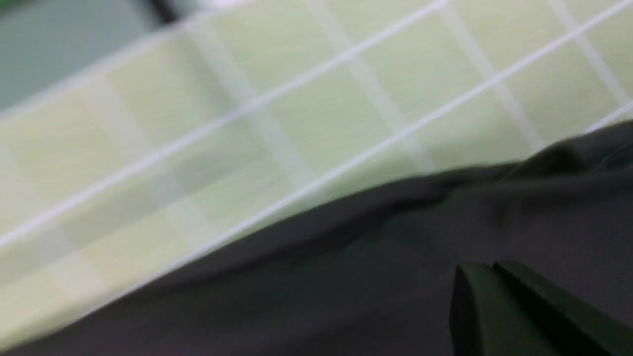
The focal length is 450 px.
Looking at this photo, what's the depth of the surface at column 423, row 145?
It's 17.7 cm away.
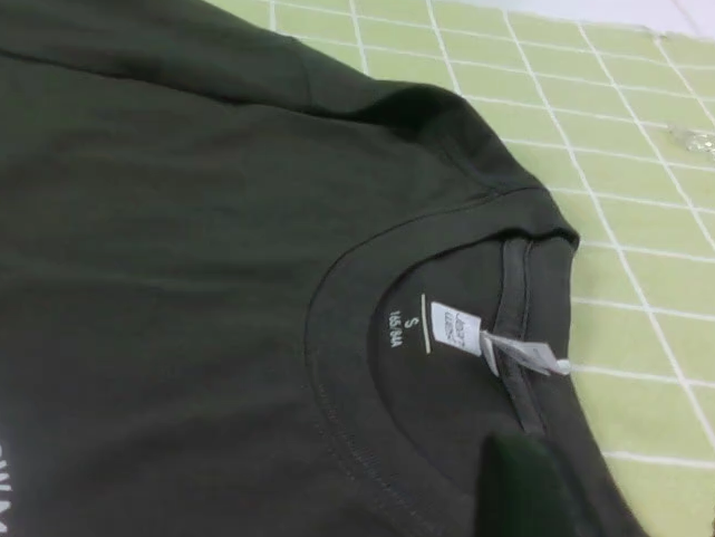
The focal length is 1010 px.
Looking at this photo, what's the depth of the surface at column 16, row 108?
It's 41.9 cm away.
